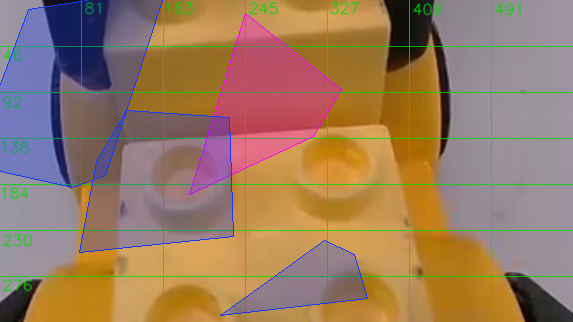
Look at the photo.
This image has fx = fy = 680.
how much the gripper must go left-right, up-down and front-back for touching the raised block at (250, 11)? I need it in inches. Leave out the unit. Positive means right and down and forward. -0.1, -1.7, +0.4
